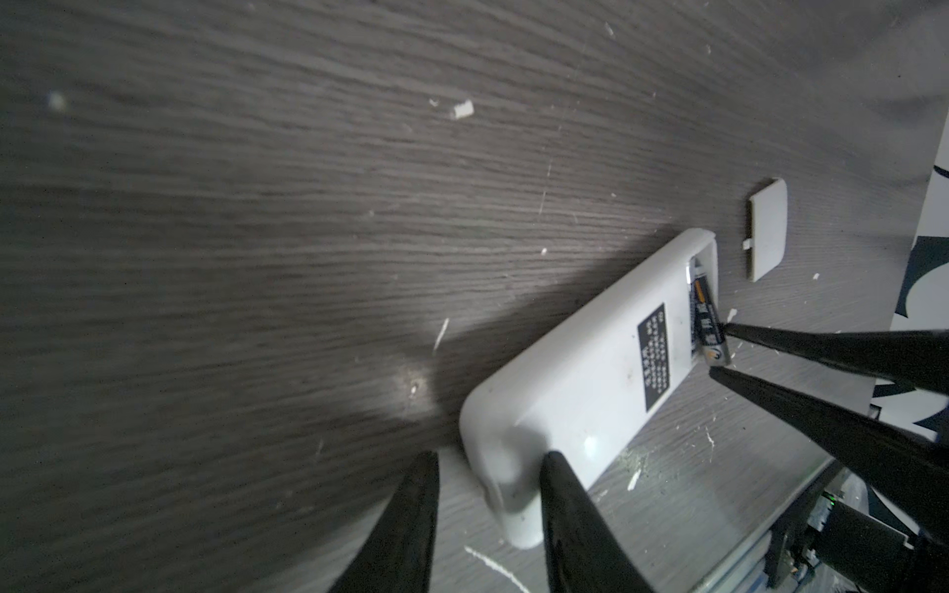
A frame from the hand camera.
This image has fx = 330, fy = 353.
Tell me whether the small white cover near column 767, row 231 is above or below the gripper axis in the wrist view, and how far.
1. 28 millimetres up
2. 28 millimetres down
1

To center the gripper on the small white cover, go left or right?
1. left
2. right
2

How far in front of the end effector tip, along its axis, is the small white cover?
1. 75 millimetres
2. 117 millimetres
2

